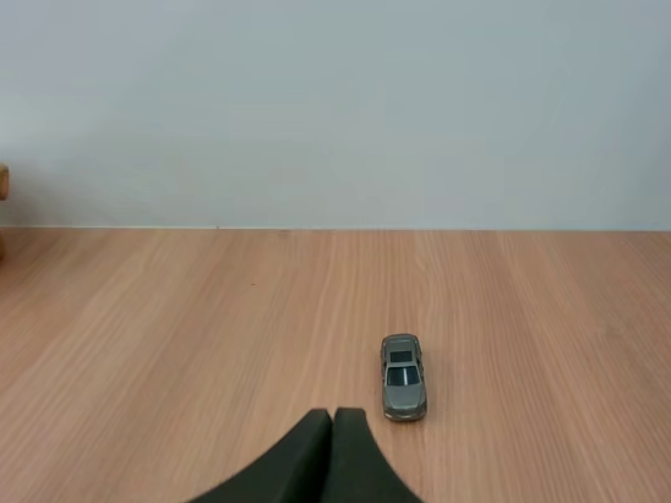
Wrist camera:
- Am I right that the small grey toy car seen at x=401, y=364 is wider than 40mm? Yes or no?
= No
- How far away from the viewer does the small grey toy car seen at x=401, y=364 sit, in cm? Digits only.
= 29.5
